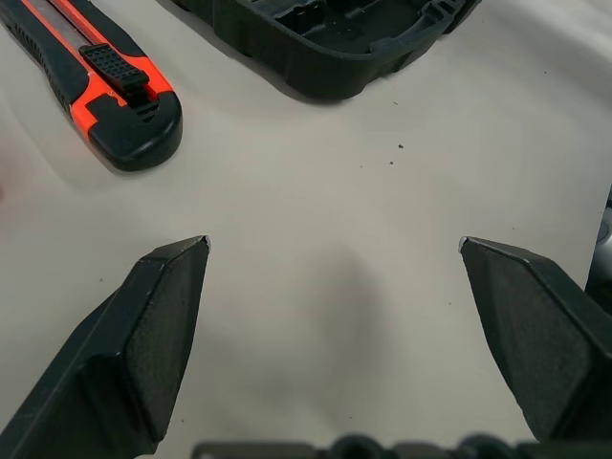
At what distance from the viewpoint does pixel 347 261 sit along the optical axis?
14.0 cm

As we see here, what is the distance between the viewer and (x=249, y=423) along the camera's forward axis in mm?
101

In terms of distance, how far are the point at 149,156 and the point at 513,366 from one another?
125 mm

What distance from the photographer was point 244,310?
11.8cm

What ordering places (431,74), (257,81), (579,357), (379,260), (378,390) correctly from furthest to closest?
(431,74) > (257,81) > (379,260) > (378,390) > (579,357)

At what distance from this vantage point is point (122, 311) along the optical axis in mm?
64

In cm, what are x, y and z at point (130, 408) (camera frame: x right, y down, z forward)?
(-2.9, 3.0, 6.3)

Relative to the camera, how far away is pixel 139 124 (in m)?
0.14

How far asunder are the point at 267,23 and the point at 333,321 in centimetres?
12.6

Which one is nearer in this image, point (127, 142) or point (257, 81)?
point (127, 142)

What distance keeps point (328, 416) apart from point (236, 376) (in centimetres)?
3.0

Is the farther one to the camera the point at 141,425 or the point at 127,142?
the point at 127,142

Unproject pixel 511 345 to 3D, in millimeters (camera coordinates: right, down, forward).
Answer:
(42, 24, 77)

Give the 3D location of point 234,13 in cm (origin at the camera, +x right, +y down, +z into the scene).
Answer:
(-3.1, -9.5, 16.5)

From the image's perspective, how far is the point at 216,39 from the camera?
182 millimetres

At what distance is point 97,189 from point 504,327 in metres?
0.13

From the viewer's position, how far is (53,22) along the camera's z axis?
0.15 m

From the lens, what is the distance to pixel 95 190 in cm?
12.7

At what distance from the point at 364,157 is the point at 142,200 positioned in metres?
0.09

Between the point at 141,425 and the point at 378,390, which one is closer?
the point at 141,425

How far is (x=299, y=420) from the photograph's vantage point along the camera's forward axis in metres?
0.11

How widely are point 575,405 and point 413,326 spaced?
0.236ft

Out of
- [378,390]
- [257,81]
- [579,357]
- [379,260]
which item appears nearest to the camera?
[579,357]
